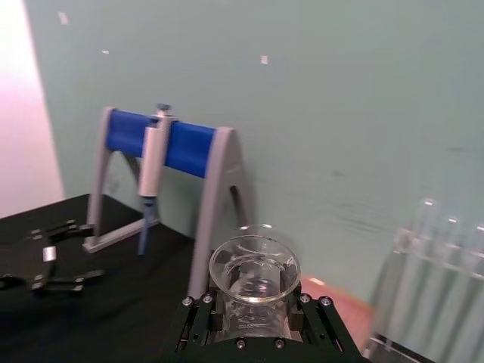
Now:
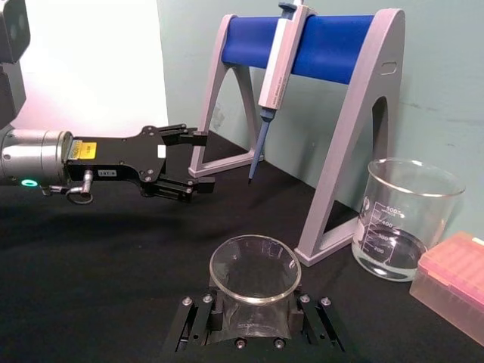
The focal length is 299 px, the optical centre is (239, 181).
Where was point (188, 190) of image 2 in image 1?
[78, 288]
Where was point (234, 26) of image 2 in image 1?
[115, 117]
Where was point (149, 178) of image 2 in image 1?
[38, 284]
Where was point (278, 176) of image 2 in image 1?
[173, 238]
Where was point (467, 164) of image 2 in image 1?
[301, 224]
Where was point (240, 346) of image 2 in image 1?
on the gripper
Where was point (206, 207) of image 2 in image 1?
[103, 284]
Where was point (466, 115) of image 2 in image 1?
[294, 190]
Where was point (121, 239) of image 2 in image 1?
[10, 340]
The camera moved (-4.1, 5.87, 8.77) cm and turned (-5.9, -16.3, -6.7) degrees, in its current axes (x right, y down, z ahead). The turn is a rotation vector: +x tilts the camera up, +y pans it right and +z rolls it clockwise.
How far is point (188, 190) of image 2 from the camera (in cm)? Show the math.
Same point in image 1: (78, 288)
Lens distortion: small
With the camera's turn undone = (78, 288) rotated by (5.9, 16.3, 6.7) degrees = (170, 233)
Shift in y = 233 - 190 = 43 px
Pixels from centre = 233 - 181 = 52 px
Depth = (focal length * move down - pixels from centre * move ahead) / shift = (299 * 5.87 - 52 * 8.77) / 43 = (1755.13 - 456.04) / 43 = 1299.09 / 43 = 30.2 cm
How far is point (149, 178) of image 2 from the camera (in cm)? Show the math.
Same point in image 1: (38, 284)
Lens distortion: small
With the camera's turn undone = (38, 284) rotated by (5.9, 16.3, 6.7) degrees = (140, 224)
Shift in y = 224 - 178 = 46 px
Pixels from centre = 224 - 181 = 43 px
Depth = (focal length * move down - pixels from centre * move ahead) / shift = (299 * 5.87 - 43 * 8.77) / 46 = (1755.13 - 377.11) / 46 = 1378.02 / 46 = 30.0 cm
